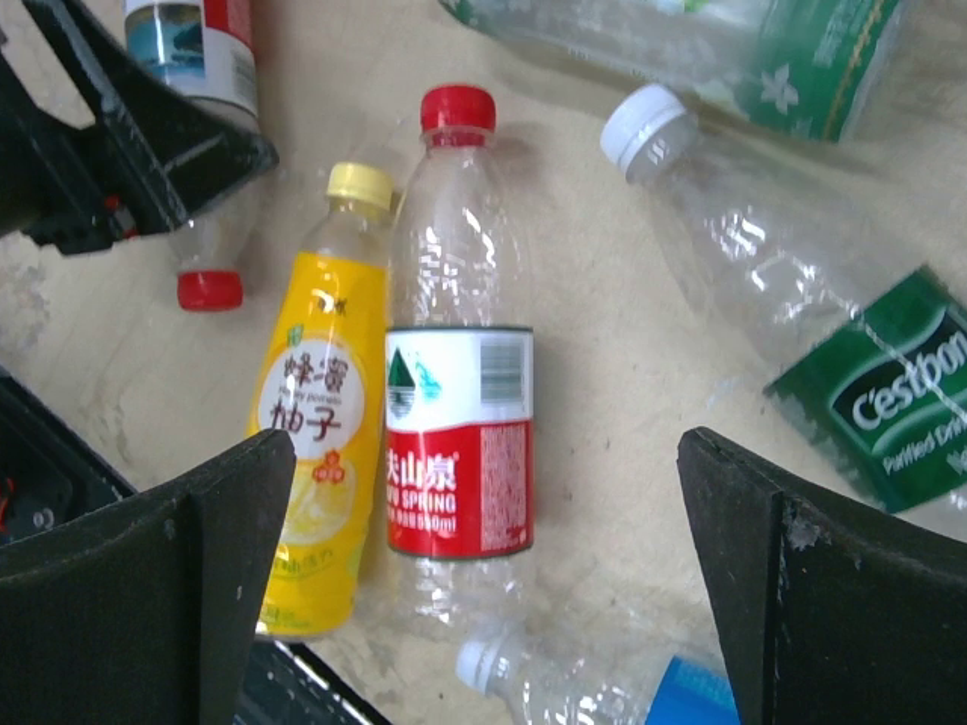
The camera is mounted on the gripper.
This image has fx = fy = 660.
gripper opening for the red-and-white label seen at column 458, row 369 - 6 cm
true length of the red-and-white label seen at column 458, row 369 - 9 cm
